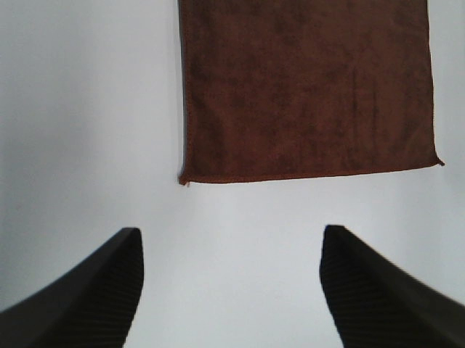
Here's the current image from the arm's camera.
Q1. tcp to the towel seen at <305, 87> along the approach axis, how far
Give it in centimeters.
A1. 22.1 centimeters

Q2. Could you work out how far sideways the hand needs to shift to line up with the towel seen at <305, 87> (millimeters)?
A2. Right 70 millimeters

